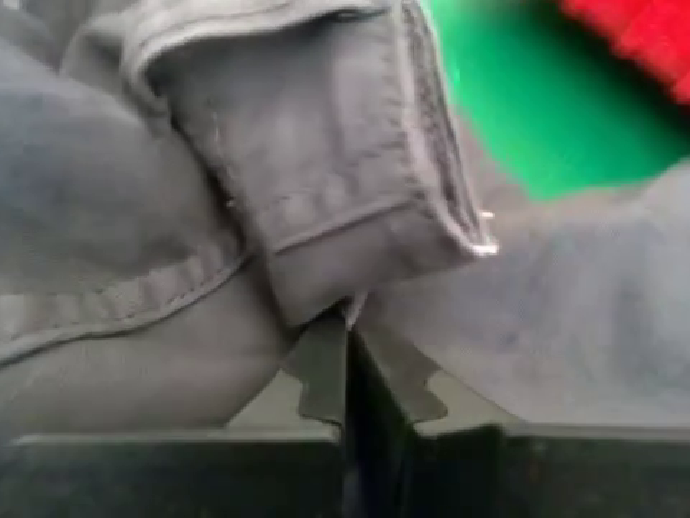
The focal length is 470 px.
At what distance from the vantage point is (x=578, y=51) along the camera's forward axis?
0.893 feet

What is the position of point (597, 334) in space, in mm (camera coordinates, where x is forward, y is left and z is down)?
(164, -83, 25)

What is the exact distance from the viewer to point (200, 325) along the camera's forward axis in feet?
0.35

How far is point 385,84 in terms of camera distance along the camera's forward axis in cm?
9.4

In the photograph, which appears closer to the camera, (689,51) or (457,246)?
(457,246)

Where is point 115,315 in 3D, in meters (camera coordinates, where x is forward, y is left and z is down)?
(0.103, 0.053, 0.013)

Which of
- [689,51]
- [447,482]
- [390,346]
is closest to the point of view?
[447,482]

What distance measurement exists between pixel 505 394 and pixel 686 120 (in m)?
0.22

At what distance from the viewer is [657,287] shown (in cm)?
17.7

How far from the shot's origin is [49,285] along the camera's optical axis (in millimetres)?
103

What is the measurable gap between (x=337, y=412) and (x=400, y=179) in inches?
1.94

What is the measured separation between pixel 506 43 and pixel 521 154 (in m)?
0.08

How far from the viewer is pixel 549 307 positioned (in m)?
0.16

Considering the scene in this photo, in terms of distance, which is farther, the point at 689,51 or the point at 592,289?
the point at 689,51

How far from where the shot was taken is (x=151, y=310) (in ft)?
0.35

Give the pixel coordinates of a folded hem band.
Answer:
(335, 274)

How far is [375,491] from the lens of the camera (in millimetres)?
82

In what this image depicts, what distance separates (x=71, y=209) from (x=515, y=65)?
22.5 cm
